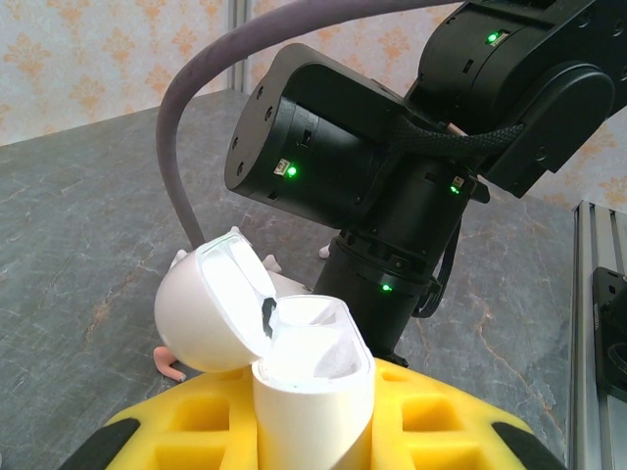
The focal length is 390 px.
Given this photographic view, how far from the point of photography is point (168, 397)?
67mm

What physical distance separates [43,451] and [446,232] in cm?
26.9

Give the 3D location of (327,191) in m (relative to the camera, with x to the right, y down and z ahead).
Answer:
(0.008, -0.019, 0.167)

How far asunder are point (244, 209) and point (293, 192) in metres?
0.319

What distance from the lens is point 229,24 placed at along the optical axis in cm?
80.3

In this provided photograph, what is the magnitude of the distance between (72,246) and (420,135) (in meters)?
0.358

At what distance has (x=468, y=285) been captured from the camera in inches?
16.44

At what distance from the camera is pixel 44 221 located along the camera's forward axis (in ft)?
1.315

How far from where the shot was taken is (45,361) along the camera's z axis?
278 millimetres

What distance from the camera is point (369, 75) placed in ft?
2.397

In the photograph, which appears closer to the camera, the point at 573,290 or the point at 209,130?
the point at 573,290

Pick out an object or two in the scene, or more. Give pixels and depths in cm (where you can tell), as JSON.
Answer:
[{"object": "white charging case", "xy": [312, 377], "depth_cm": 6.1}, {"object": "pink earbud", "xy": [168, 360]}]

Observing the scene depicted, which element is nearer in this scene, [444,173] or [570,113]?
[570,113]

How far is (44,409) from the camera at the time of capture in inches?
9.89

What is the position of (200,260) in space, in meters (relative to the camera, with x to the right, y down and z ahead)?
(-0.018, 0.004, 0.062)

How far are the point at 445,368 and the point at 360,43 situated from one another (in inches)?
24.07

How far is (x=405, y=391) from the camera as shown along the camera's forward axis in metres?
0.070

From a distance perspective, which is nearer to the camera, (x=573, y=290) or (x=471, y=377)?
(x=471, y=377)
